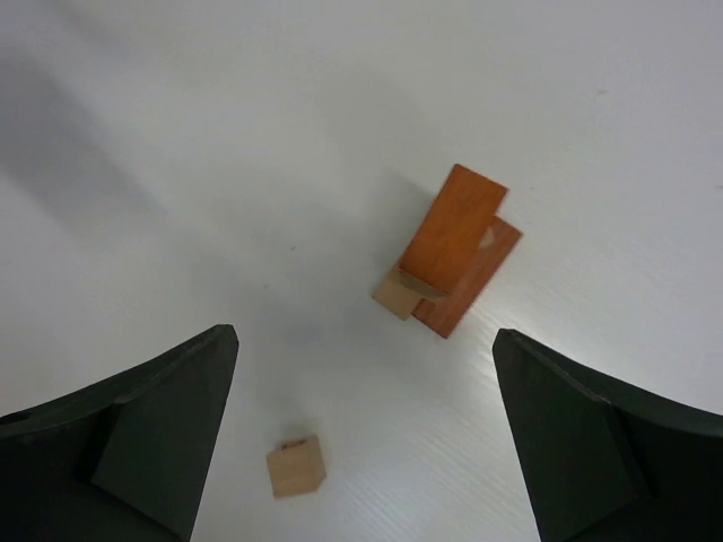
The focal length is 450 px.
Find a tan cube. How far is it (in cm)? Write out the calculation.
Location: (297, 471)
Edges: (269, 473), (323, 461)
Size in the image = √((323 − 269)² + (473 − 461)²) = 55 px
True size ≈ 3.7 cm
Distance = focal length × true size / size in the image = 450 × 3.7 / 55 = 30.3 cm
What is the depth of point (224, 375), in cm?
13.8
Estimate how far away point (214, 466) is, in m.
0.323
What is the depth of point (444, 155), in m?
0.321
